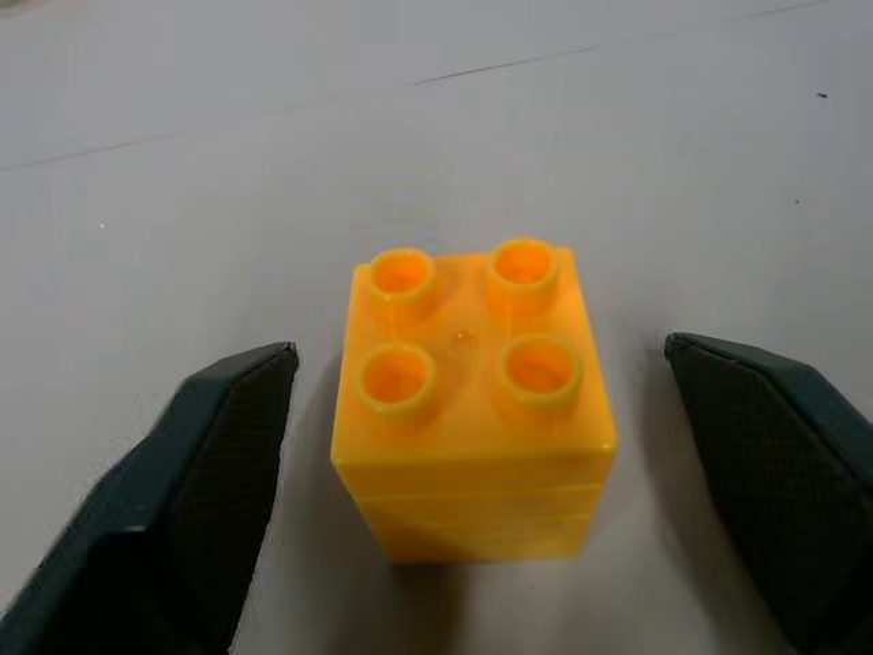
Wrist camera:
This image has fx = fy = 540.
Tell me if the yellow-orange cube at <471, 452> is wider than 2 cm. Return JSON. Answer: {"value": true}
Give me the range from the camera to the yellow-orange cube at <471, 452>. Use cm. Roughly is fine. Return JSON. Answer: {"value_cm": 6}
